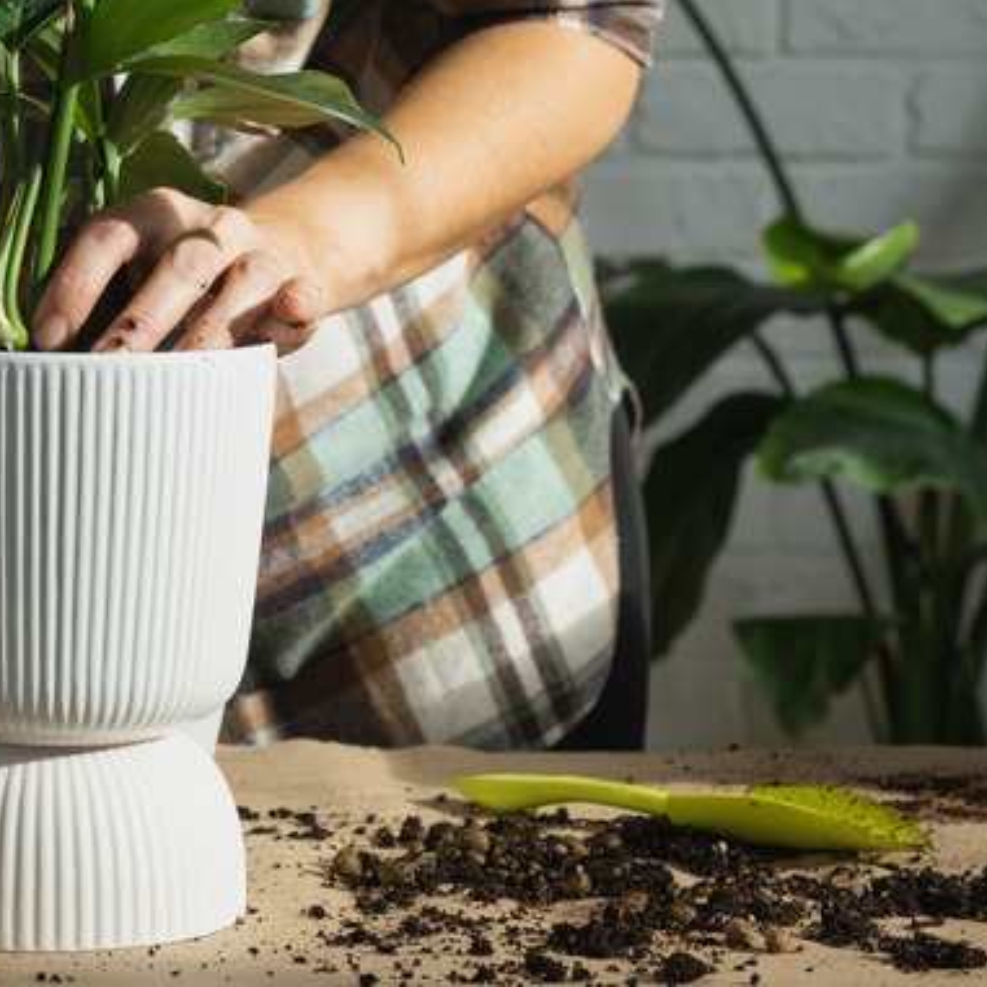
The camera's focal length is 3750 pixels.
[request] Whats the length of the green scoop
[reply] 0.20 m
